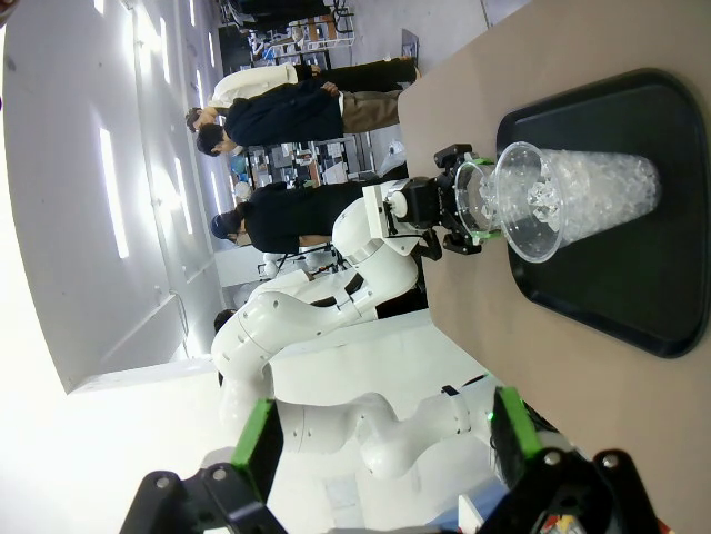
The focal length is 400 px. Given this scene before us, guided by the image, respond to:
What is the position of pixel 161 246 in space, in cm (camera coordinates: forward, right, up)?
(401.5, -199.5, 35.9)

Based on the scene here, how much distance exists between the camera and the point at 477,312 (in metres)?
0.917

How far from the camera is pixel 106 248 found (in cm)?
286.0

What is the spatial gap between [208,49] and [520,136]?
687.7cm

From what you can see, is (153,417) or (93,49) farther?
(93,49)

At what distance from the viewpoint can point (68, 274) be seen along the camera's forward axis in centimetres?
226.7

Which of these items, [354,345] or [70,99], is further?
[70,99]

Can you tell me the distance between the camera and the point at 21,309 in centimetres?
154.5

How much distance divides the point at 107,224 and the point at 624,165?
3518 millimetres

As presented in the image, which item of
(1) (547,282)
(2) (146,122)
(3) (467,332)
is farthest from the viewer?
(2) (146,122)

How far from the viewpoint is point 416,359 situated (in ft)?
5.067

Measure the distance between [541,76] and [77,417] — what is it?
1992mm

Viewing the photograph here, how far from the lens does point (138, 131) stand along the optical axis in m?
3.801

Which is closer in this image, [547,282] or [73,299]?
[547,282]

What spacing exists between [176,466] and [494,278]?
4.809 ft

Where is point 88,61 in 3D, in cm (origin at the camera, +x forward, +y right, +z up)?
(270.2, -231.4, 194.0)

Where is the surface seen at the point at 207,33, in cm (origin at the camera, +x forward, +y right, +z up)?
(569.6, -238.6, 415.4)

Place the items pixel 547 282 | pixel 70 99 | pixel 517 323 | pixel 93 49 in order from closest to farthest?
pixel 547 282 → pixel 517 323 → pixel 70 99 → pixel 93 49

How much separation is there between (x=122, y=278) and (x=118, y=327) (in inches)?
18.75

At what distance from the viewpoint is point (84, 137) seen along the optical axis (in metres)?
2.681

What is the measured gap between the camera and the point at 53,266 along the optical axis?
2.107 m

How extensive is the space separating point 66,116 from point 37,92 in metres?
0.404

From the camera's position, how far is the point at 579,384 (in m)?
0.517
